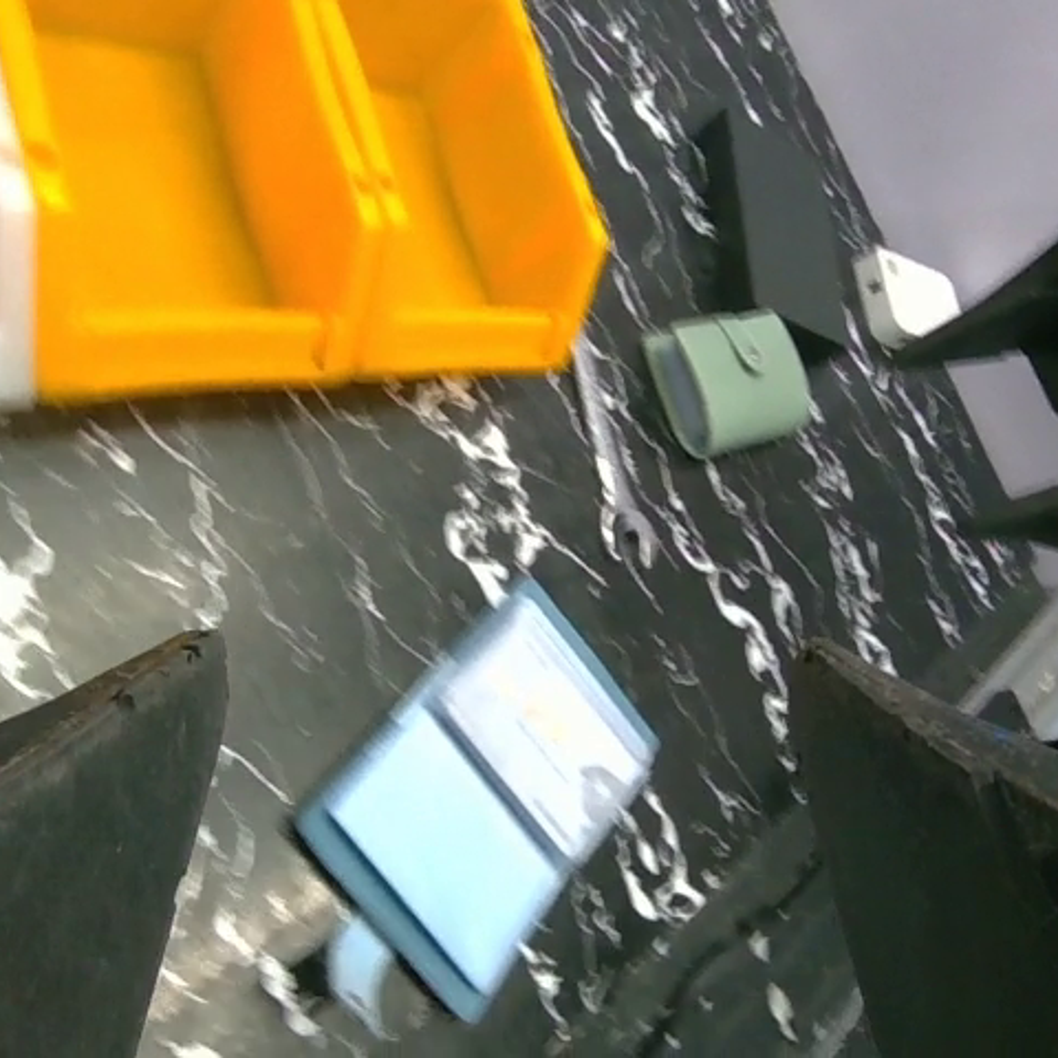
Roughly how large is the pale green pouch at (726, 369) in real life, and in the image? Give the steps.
Physical size ≈ 7.7 cm
Opposite edges: (711, 317), (750, 446)
Size in the image = √((750 − 711)² + (446 − 317)²) = 135 px
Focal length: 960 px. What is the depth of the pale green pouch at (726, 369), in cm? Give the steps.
Distance = focal length × physical size / size in the image = 960 × 7.7 / 135 = 54.8 cm
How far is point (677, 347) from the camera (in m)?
0.529
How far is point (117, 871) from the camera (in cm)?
10.9
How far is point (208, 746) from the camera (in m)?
0.142
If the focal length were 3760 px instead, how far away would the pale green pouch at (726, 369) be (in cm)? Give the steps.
Distance = focal length × physical size / size in the image = 3760 × 7.7 / 135 = 214.5 cm
